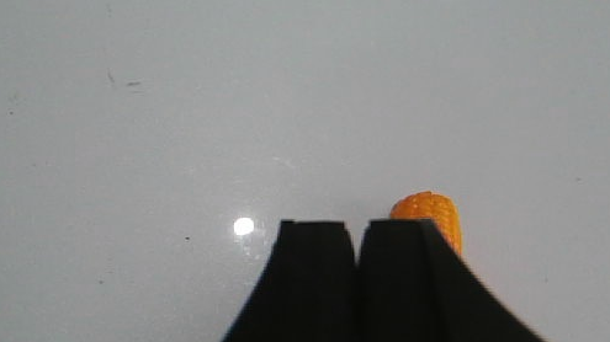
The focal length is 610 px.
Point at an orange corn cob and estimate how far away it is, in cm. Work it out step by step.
Position in the image: (423, 206)
Opposite edges: (404, 199), (460, 230)
Size in pixels = sqrt((460 - 404)^2 + (230 - 199)^2) = 64 px
Actual size ≈ 3.8 cm
Depth = focal length * actual size / size in pixels = 610 * 3.8 / 64 = 36.2 cm
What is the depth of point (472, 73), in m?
0.502
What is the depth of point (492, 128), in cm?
46.1
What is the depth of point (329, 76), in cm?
50.0
